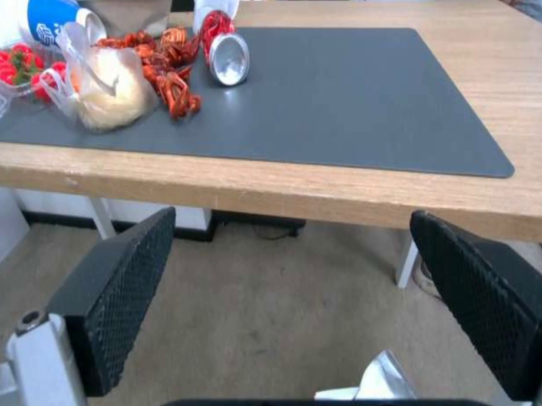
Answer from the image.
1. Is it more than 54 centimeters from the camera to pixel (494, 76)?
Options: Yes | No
No
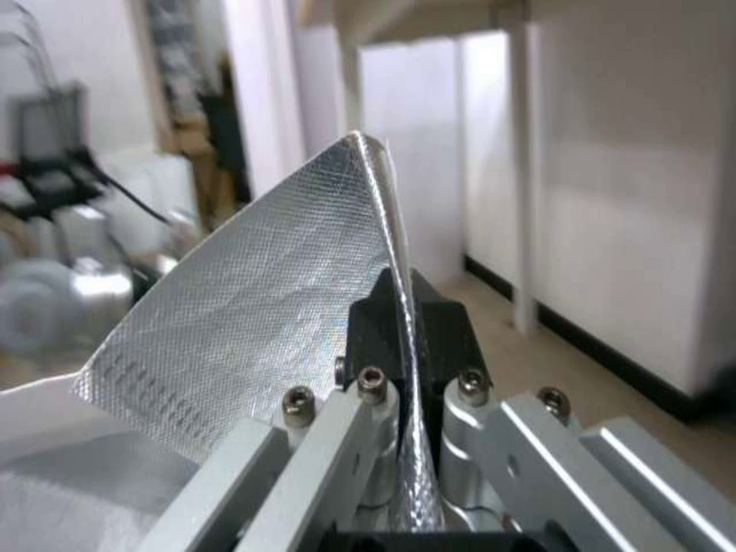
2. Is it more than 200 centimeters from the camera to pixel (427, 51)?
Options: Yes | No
No
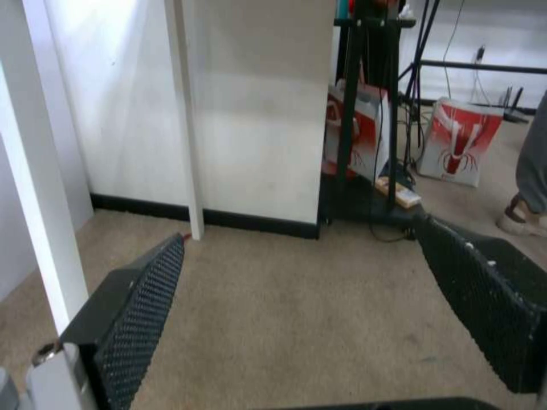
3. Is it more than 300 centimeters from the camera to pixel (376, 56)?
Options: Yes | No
No
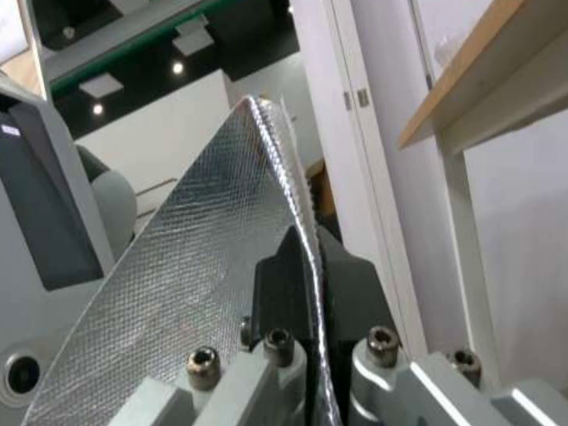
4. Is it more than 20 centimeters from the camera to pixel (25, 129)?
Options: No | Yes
Yes
